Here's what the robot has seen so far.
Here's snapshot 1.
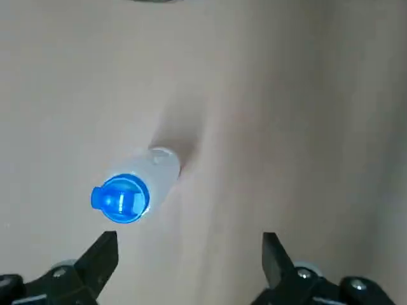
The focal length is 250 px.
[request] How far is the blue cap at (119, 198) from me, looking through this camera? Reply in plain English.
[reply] Close to 11.6 inches.
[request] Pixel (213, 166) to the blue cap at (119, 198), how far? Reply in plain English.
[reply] About 10.8 inches.
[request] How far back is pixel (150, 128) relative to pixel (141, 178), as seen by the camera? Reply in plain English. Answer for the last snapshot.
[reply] Around 8.4 inches, I think.
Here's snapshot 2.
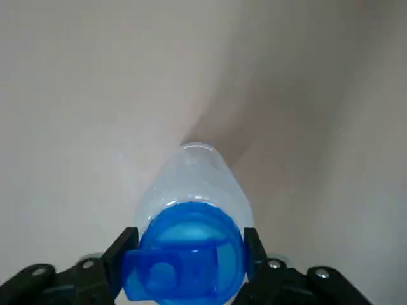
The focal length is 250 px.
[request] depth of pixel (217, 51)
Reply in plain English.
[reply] Looks like 14.7 inches.
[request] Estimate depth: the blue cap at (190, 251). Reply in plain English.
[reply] That's 4.9 inches.
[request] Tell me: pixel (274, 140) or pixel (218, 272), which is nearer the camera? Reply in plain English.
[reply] Pixel (218, 272) is closer to the camera.
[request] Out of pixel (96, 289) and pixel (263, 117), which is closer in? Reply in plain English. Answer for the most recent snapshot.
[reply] Pixel (96, 289) sits closer.
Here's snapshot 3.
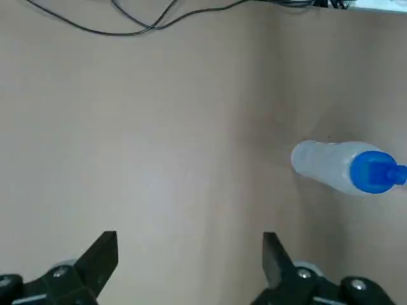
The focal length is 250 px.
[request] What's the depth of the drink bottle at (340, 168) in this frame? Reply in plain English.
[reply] I'd say 15.2 inches.
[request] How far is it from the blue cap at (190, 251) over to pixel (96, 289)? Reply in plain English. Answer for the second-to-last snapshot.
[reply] roughly 2.0 inches
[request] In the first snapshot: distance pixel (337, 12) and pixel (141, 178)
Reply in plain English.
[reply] That's roughly 20.2 inches.
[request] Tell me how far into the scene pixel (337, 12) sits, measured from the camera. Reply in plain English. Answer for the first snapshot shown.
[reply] Roughly 19.7 inches from the viewpoint.
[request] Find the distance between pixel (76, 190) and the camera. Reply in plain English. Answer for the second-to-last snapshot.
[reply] Roughly 15.5 inches.
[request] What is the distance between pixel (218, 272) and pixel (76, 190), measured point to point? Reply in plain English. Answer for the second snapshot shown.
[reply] approx 13.4 inches
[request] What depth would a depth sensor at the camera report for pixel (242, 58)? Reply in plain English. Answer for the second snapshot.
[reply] Approximately 14.8 inches.
